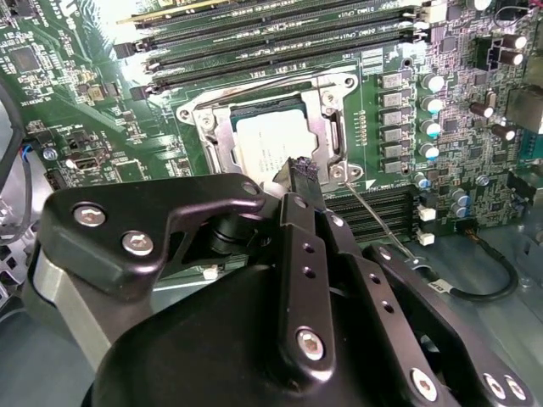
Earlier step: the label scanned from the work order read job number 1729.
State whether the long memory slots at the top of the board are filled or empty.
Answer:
They look empty
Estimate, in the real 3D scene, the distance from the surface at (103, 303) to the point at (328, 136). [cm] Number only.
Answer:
15.3
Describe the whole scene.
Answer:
A black robotic hand with silver screws reaches over a green circuit board. The board has a processor socket with a metal frame, long black slots above and below it, and many small components on the right. A few dark cables run along the edges of the grey case around it.
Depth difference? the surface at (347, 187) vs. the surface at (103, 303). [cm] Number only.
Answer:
14.9
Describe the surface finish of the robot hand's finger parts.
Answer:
Smooth black with silver screws
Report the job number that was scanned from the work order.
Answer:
The job number scanned was 1729.
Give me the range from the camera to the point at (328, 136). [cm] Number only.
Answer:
19.3
